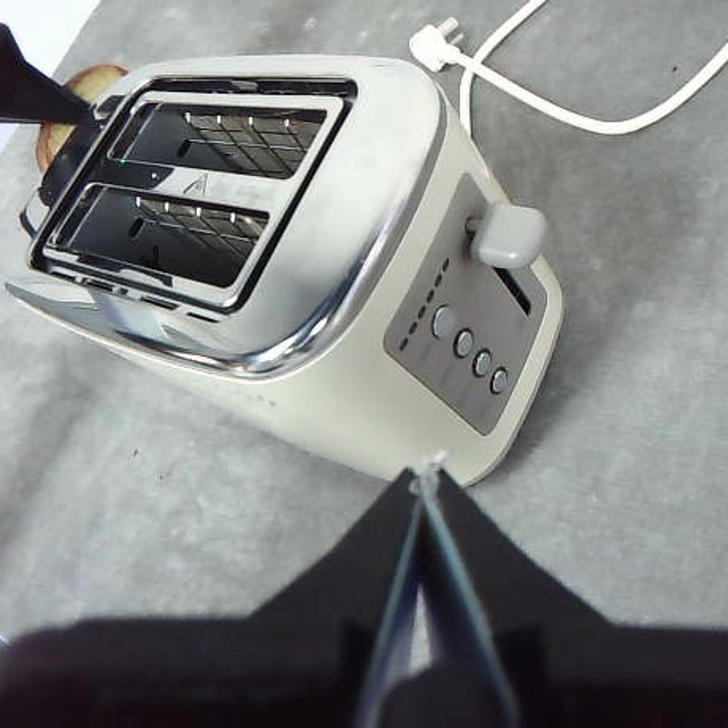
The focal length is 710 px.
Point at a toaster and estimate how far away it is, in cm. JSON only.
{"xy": [284, 232], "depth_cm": 28.2}
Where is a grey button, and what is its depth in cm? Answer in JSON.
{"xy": [500, 379], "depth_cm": 35.1}
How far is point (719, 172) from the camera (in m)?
0.418
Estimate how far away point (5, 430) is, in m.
0.619
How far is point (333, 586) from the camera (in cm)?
8.6
